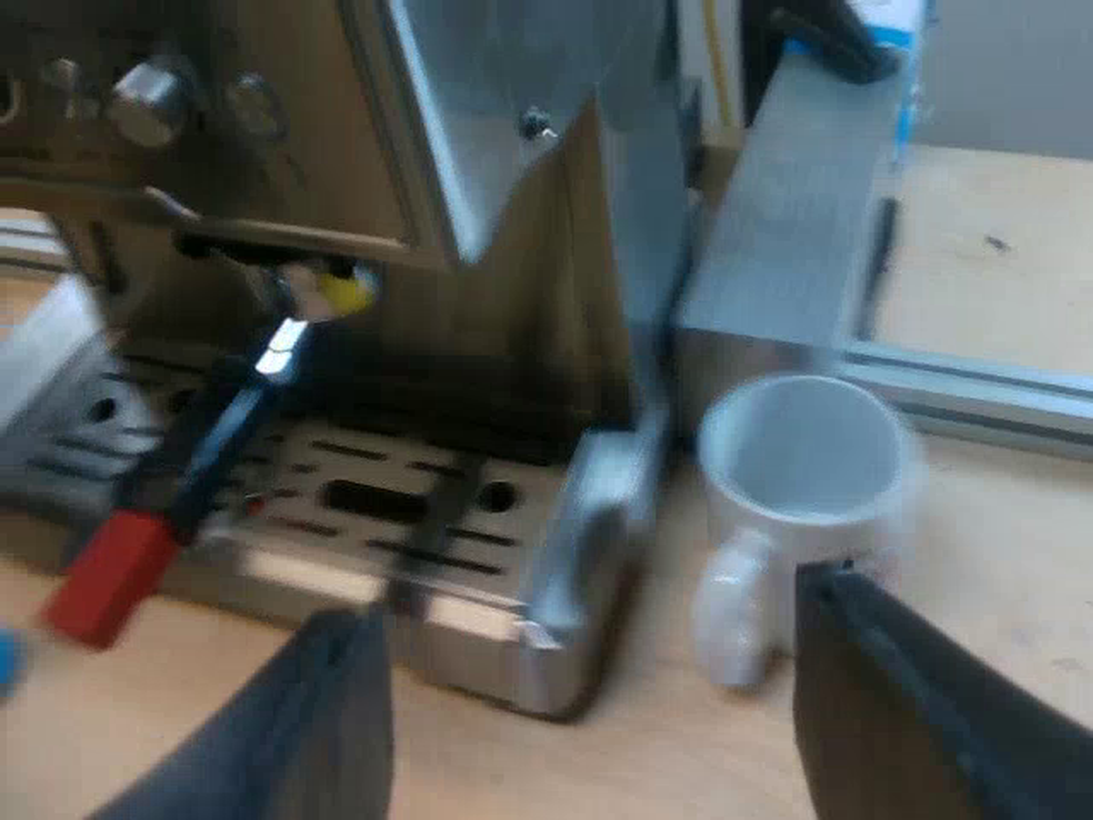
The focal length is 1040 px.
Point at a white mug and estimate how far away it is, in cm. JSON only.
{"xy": [794, 496], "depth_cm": 48.5}
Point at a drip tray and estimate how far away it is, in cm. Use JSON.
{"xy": [410, 513], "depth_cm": 47.8}
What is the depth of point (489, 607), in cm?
42.9
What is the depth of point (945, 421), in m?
0.53
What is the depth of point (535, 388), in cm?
50.1
